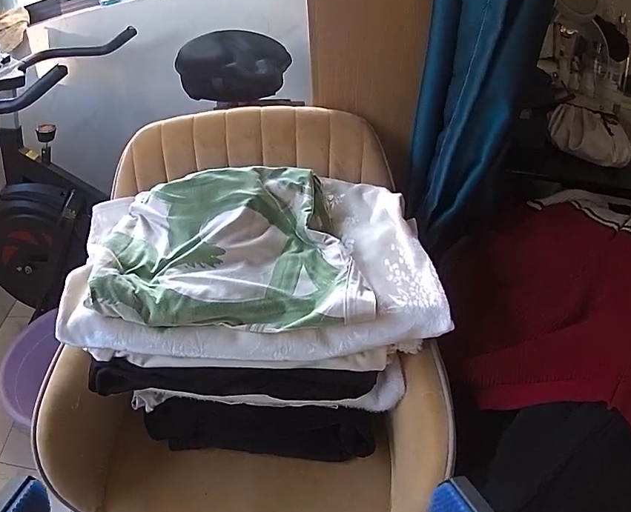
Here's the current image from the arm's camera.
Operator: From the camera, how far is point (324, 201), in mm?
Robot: ~662mm
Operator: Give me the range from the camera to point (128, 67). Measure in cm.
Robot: ~132.3cm
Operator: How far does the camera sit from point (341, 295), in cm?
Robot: ~53.9cm
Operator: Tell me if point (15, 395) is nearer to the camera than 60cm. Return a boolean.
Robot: False
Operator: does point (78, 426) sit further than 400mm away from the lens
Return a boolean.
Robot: True
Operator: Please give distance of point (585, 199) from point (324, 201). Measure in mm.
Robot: ~544mm
